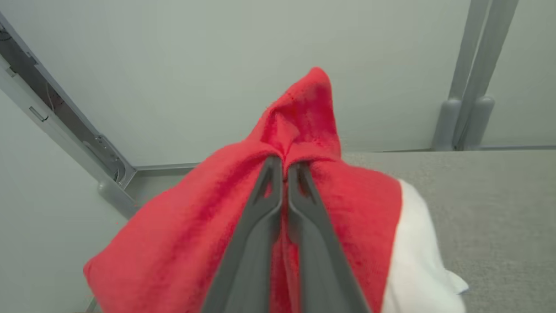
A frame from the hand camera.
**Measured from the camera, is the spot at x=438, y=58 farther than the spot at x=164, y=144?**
no

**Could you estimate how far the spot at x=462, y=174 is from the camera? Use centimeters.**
30.8cm

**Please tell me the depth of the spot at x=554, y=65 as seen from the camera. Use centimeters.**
49.6cm

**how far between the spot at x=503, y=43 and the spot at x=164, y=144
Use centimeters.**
91.6cm

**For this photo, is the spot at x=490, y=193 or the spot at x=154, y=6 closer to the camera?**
the spot at x=490, y=193

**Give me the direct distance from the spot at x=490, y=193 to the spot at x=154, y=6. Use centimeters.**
65.6cm

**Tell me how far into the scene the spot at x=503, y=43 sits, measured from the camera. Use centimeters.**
48.9cm

